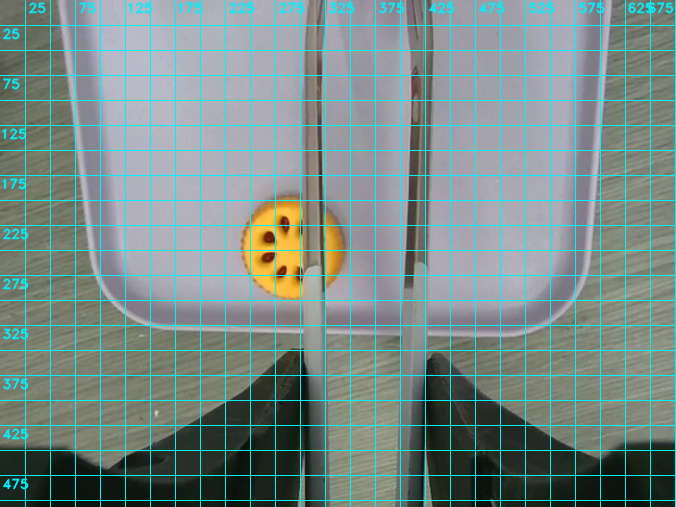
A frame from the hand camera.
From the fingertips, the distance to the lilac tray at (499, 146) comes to 125 millimeters.
